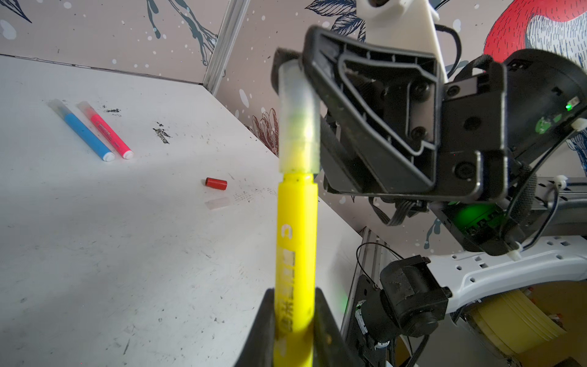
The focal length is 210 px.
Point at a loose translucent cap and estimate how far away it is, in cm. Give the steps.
Pixel: (217, 203)
Edge pixels: (206, 206), (230, 200)
Span in pixels = sqrt((230 - 206)^2 + (206 - 200)^2) = 25 px
True span: about 4.6 cm
Distance = focal length * true span / span in pixels = 210 * 4.6 / 25 = 38.6 cm
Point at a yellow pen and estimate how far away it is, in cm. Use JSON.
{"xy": [297, 241], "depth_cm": 7.0}
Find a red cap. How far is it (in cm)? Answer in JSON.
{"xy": [215, 183], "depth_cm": 40.2}
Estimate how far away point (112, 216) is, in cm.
27.1
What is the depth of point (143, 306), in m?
0.226
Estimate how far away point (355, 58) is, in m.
0.079
